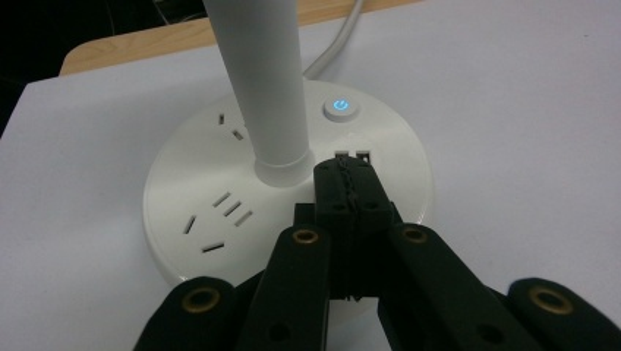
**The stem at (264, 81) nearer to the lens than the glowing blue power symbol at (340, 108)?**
Yes.

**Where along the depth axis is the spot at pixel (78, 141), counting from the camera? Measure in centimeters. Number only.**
19.5

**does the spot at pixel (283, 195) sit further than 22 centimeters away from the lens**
No.

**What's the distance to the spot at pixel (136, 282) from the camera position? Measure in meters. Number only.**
0.137

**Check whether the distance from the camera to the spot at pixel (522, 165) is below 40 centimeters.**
Yes.

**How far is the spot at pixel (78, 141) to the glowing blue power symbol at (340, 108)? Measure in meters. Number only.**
0.165

